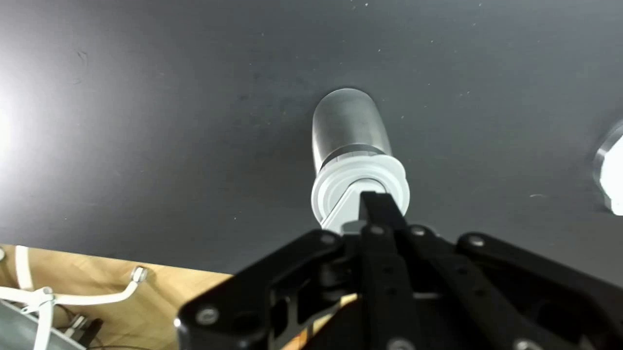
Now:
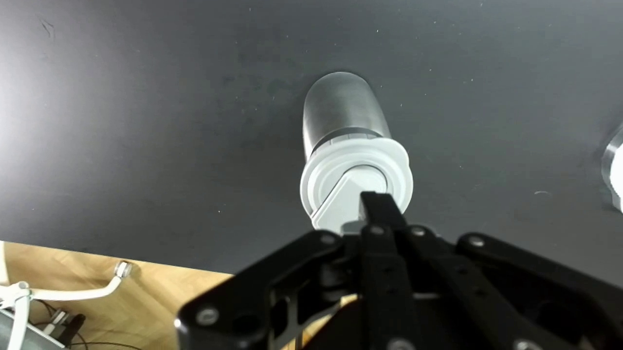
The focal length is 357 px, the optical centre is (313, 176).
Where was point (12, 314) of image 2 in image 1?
[37, 318]
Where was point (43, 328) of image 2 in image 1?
[64, 332]
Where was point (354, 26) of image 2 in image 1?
[356, 47]
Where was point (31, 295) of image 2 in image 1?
[54, 300]
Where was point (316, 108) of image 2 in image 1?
[323, 124]
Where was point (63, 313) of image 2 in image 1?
[82, 317]
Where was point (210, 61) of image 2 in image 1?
[227, 81]
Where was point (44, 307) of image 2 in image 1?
[63, 312]
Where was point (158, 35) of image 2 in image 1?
[179, 60]
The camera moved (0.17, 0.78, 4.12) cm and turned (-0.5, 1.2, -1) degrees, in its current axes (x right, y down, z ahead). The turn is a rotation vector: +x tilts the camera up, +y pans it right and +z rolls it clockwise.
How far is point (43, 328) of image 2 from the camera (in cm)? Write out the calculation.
Match in image 1: (64, 332)
Lens distortion: small
Corrected for the turn = (64, 332) rotated by (0.5, -1.2, 1) degrees = (51, 326)
Parallax in x = 51 - 43 = 8 px, too small to triangulate
Estimated depth ≈ 175.3 cm
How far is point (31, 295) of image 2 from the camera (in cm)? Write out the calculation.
Match in image 1: (54, 300)
Lens distortion: small
Corrected for the turn = (54, 300) rotated by (0.5, -1.2, 1) degrees = (41, 294)
Parallax in x = 41 - 31 = 10 px
Pixels from centre = 41 - 313 = -272 px
Depth = (focal length × move right - pixels from centre × move ahead) / parallax = (357 × 0.17 - (-272) × 4.12) / 10 = (60.69 - (-1120.64)) / 10 = 1181.33 / 10 = 118.1 cm
